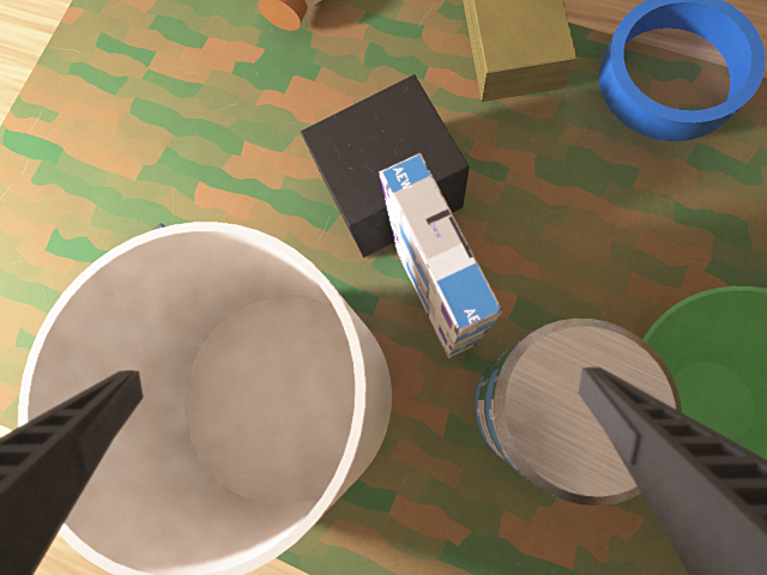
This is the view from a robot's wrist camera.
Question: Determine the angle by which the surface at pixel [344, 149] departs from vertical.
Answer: 90°

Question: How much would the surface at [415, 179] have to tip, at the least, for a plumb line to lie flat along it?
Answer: 90°

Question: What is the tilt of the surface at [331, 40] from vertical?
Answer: 90°

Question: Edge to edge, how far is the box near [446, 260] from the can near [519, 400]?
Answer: 1.3 cm

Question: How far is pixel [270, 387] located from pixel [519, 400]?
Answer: 17.1 cm

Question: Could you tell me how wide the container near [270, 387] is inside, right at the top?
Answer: 12.6 cm

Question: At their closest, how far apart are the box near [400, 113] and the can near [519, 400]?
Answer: 9.4 cm

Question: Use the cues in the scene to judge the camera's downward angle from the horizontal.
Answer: 77°

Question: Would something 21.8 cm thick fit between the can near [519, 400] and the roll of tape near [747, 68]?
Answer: No

